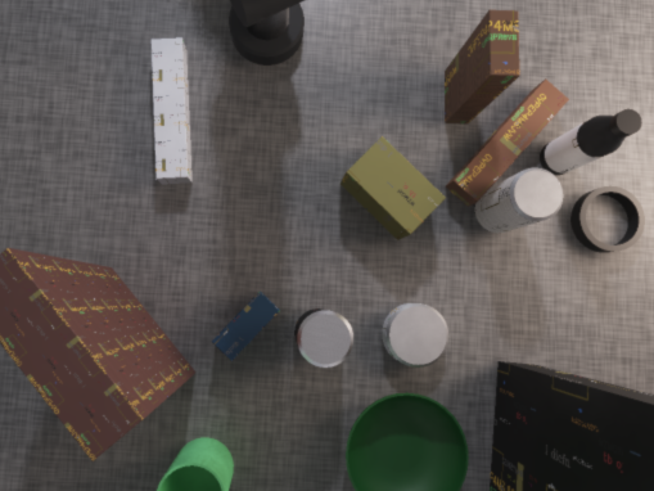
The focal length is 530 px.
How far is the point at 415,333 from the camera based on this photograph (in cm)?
70.8

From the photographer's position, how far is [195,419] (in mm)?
704

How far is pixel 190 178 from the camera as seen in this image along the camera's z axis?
72.4 centimetres

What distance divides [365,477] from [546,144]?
1.749 ft

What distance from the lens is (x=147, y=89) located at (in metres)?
0.744

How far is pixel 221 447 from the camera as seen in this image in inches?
27.01

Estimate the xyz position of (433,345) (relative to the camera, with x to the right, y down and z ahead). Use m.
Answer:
(0.141, 0.133, 0.709)

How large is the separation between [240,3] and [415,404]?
0.555 metres

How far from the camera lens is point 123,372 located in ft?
1.533

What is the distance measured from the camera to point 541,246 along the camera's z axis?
2.536ft

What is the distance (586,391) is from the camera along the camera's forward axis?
1.765 ft

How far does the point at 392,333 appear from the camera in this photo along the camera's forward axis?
705mm

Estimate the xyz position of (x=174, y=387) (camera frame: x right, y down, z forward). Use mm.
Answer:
(-169, 157, 569)

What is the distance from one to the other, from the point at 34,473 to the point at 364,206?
0.576 m

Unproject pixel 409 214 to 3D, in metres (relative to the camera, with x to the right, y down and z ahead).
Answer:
(0.106, -0.040, 0.687)
